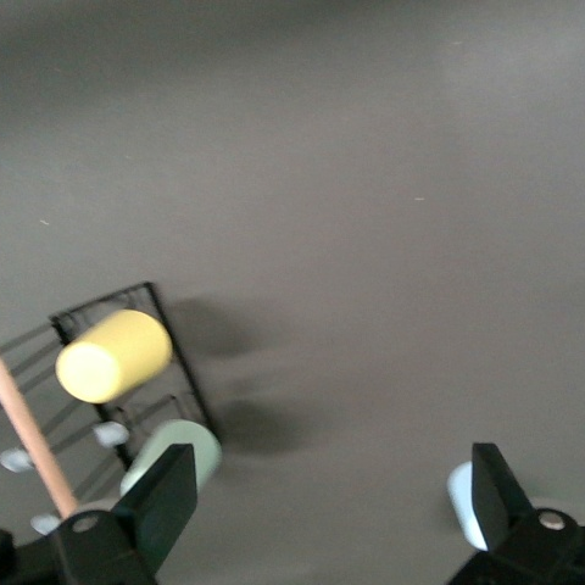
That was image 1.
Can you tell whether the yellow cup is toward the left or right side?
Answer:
left
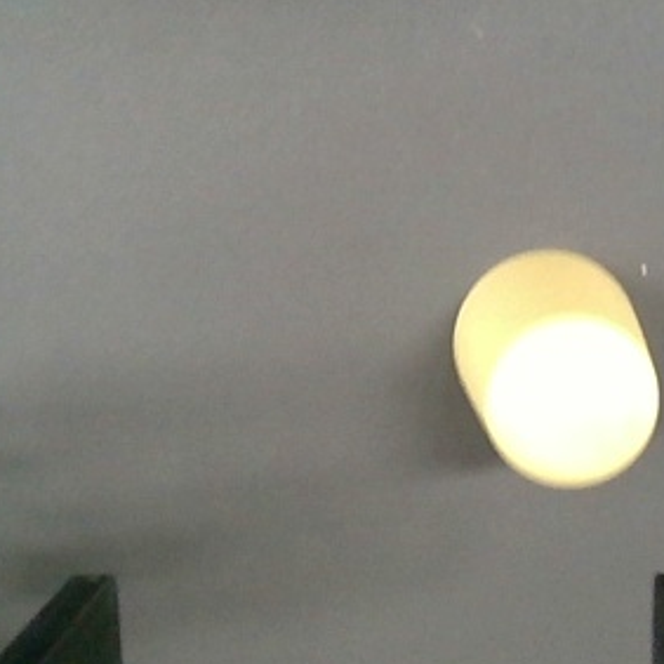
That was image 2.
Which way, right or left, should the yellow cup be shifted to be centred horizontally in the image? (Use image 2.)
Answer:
left
